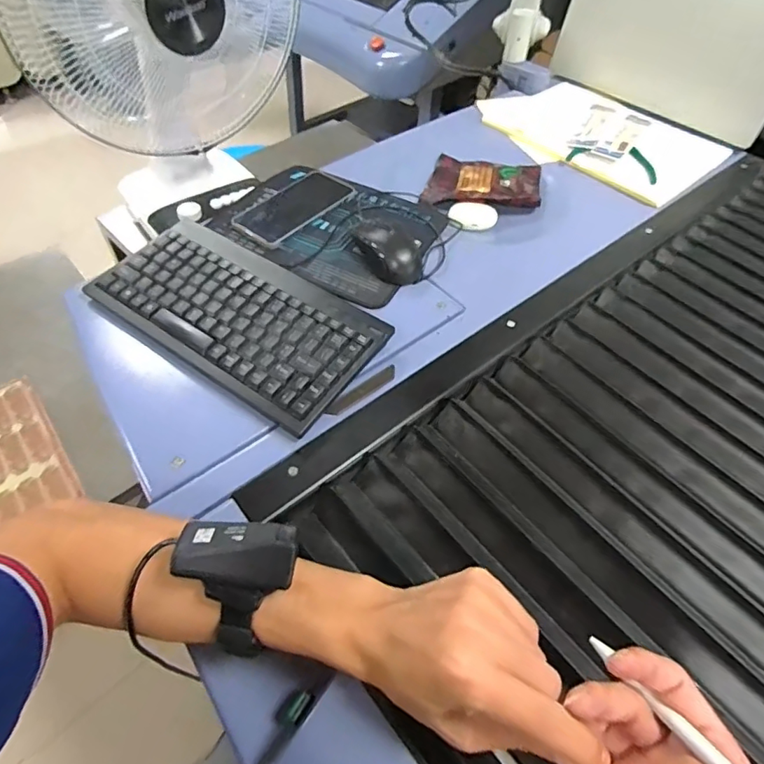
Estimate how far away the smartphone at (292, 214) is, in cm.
67.0
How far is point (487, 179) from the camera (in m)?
0.740
